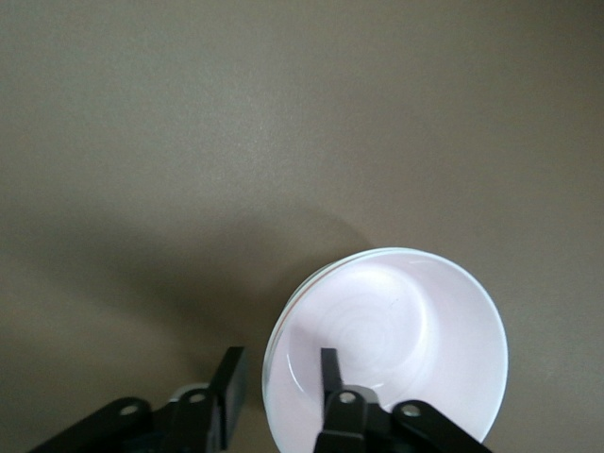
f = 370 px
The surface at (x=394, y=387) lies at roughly 8 inches from the camera.
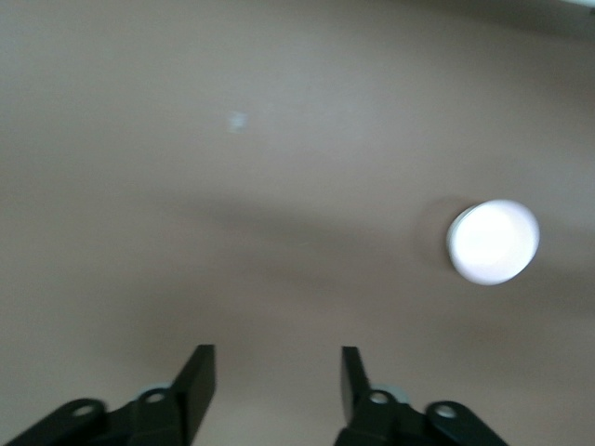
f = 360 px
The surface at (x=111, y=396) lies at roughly 25 inches from the camera.
